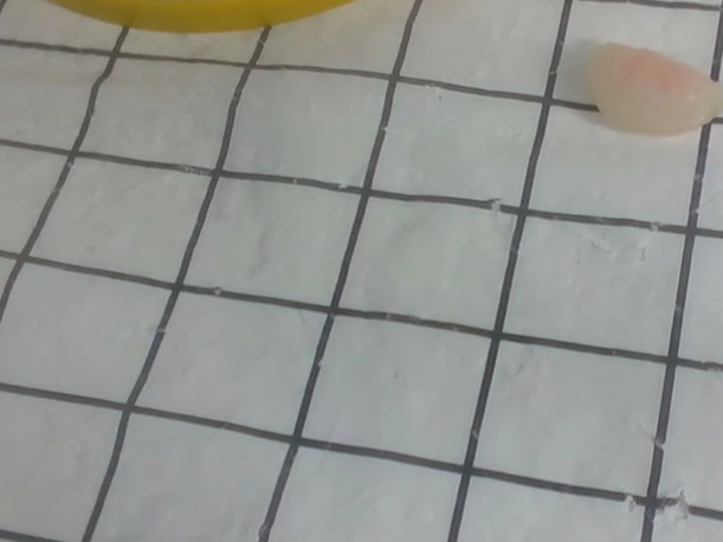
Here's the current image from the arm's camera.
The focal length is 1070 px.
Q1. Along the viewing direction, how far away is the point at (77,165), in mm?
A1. Roughly 353 mm.

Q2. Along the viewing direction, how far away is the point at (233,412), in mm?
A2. Roughly 301 mm.

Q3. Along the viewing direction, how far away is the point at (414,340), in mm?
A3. Roughly 300 mm.

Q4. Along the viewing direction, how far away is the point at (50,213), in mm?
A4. Roughly 346 mm.

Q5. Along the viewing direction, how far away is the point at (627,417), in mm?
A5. Roughly 277 mm.

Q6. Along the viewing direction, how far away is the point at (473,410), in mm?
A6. Roughly 287 mm.

